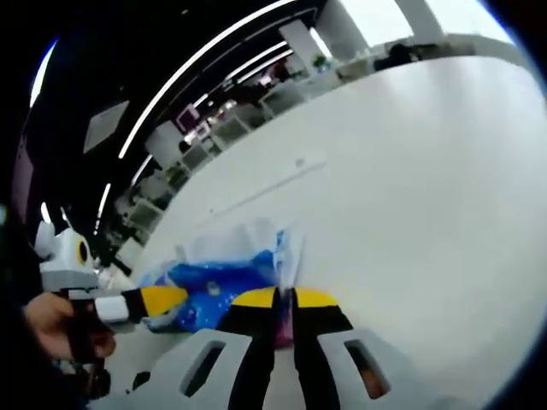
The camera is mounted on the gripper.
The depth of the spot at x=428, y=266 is 9 cm.
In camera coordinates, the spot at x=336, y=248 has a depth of 14 cm.
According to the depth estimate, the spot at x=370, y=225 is 14 cm from the camera.
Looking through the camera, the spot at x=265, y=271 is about 13 cm away.
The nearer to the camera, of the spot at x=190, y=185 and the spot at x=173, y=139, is the spot at x=190, y=185.
